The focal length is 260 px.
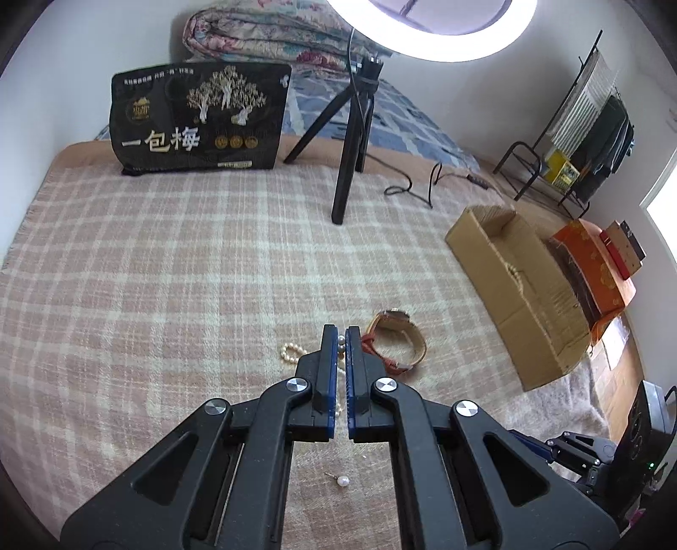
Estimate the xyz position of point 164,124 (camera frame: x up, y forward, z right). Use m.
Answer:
(0.172, 0.228, -0.211)

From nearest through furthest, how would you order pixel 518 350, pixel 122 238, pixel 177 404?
pixel 177 404, pixel 122 238, pixel 518 350

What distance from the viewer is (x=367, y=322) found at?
238mm

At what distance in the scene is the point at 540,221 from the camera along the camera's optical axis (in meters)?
1.50

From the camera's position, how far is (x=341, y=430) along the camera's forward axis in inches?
6.79

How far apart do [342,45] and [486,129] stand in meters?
1.46

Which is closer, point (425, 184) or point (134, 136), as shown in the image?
point (134, 136)

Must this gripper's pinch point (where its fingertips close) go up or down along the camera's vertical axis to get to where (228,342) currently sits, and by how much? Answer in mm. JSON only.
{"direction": "down", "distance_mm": 26}

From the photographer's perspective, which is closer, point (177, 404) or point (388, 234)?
point (177, 404)

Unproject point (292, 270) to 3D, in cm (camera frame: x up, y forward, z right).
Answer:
(-0.3, 24.9, -4.5)

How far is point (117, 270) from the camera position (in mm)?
182

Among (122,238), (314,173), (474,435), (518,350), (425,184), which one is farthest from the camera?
(425,184)

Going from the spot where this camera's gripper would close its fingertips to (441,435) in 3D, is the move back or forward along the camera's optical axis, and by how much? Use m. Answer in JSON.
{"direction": "back", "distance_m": 0.067}

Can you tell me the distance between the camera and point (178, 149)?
0.26 meters

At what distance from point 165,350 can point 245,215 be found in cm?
16.7

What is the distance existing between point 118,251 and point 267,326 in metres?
0.18

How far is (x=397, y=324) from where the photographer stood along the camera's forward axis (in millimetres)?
233

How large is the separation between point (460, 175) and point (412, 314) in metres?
0.42

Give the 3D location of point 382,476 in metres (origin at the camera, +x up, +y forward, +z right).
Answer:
(-0.166, 0.155, 0.034)

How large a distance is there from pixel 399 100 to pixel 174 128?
967mm

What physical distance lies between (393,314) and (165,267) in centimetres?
21.6

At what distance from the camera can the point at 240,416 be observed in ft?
0.22

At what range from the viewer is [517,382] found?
0.789 ft

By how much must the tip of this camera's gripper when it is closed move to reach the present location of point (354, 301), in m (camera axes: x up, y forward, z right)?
(0.002, 0.116, 0.015)

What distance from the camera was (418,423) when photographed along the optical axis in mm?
61

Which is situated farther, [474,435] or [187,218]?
[187,218]

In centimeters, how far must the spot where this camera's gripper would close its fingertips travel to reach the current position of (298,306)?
10.3
